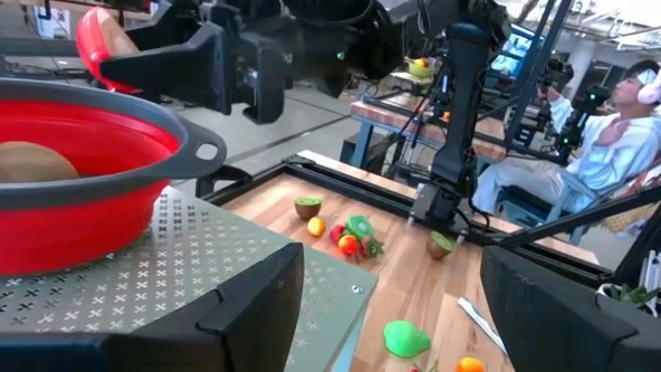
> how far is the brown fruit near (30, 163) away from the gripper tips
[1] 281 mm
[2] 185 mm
[1]
